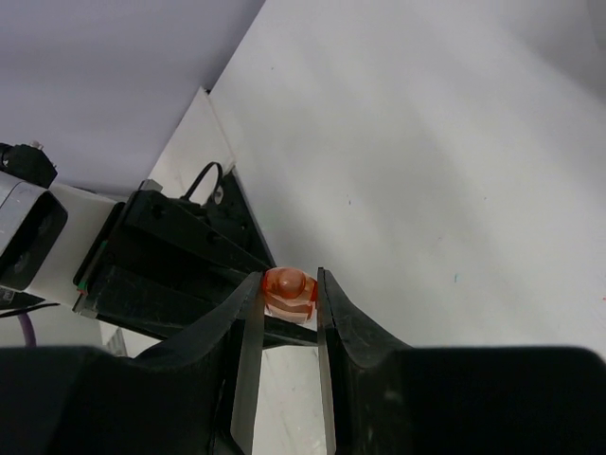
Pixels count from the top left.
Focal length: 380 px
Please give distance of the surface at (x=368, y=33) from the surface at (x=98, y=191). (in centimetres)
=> 61.0
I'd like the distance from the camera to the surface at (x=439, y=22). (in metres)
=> 0.341
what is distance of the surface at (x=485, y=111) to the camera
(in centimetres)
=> 30.7
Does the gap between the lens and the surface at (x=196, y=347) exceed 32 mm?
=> yes
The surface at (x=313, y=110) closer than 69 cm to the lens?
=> yes
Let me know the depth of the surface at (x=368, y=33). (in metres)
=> 0.396
